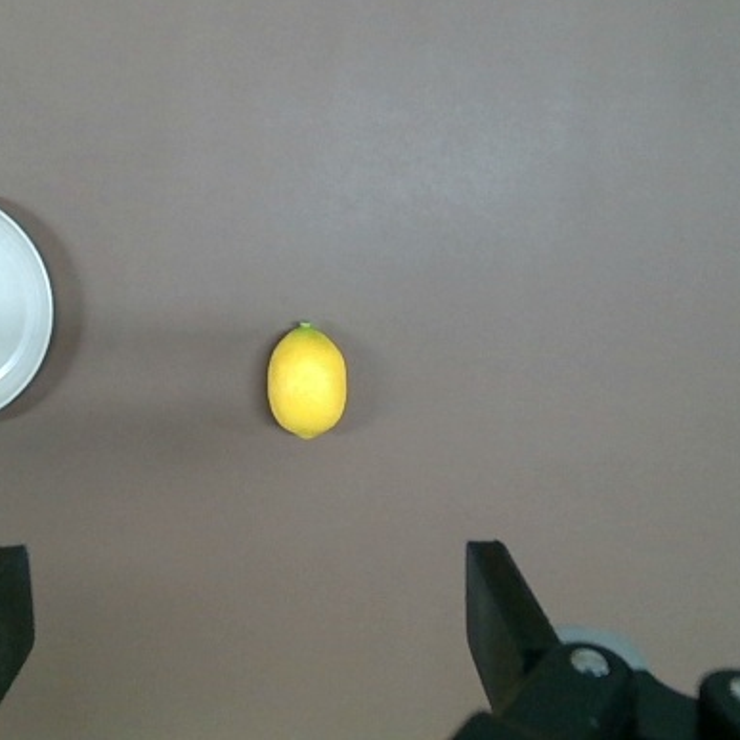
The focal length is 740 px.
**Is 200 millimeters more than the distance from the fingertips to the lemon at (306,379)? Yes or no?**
no

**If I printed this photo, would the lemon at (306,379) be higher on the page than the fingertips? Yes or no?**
yes

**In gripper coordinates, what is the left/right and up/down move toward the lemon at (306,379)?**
right by 21 millimeters / down by 60 millimeters

